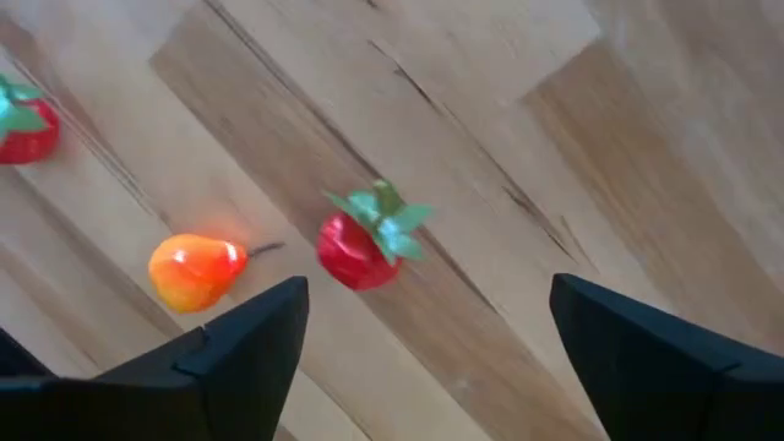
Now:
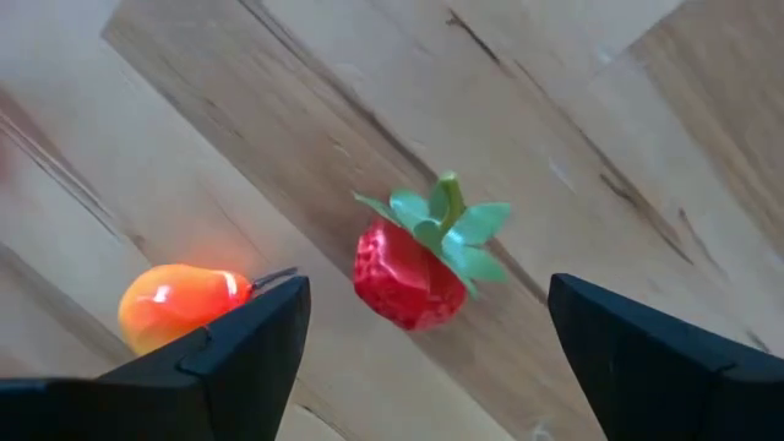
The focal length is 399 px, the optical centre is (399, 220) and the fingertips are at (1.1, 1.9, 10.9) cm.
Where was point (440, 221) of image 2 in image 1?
[380, 214]
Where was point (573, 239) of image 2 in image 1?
[484, 233]
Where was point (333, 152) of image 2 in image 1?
[312, 159]
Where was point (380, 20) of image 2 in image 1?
[347, 68]
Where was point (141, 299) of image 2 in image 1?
[164, 259]
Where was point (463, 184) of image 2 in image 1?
[404, 187]
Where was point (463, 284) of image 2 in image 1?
[394, 259]
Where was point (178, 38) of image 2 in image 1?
[203, 70]
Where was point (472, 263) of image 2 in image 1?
[401, 245]
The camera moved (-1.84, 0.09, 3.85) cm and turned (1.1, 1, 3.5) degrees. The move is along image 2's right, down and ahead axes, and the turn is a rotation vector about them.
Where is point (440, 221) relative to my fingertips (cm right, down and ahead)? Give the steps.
Same point in image 1: (380, 214)
Lens distortion: small
Corrected for the turn = (380, 214) rotated by (-1.1, -1, -3.5) degrees = (373, 223)
Disparity in x = 373 - 440 = -67 px
Pixels from centre = 373 - 399 = -26 px
Depth = (focal length * move right - pixels from centre * move ahead) / disparity = (399 * (-1.84) - (-26) * 3.85) / (-67) = (-734.16 - (-100.1)) / (-67) = -634.06 / (-67) = 9.5 cm
Right of the camera = (x - centre x) * depth / focal length = (440 - 399) * 9.5 / 399 = 1.0 cm
Down from the camera = (y - centre y) * depth / focal length = (221 - 220) * 9.5 / 399 = 0.0 cm
From the fingertips = (right, down, depth) - fingertips = (1.0, 0.0, 9.5) - (1.1, 1.9, 10.9) = (-0.1, -1.9, -1.4) cm
Is that point where the fingertips would close? no
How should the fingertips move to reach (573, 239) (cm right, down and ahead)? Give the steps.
Same point in image 1: (484, 233)
Lens distortion: small
Corrected for the turn = (484, 233) rotated by (-1.1, -1, -3.5) degrees = (478, 236)
Disparity in x = 478 - 573 = -95 px
Pixels from centre = 478 - 399 = 79 px
Depth = (focal length * move right - pixels from centre * move ahead) / disparity = (399 * (-1.84) - 79 * 3.85) / (-95) = (-734.16 - 304.15) / (-95) = -1038.31 / (-95) = 10.9 cm
Right of the camera = (x - centre x) * depth / focal length = (573 - 399) * 10.9 / 399 = 4.8 cm
Down from the camera = (y - centre y) * depth / focal length = (239 - 220) * 10.9 / 399 = 0.5 cm
From the fingertips = (right, down, depth) - fingertips = (4.8, 0.5, 10.9) - (1.1, 1.9, 10.9) = (3.7, -1.4, 0.0) cm
Is that point where the fingertips would close? maybe
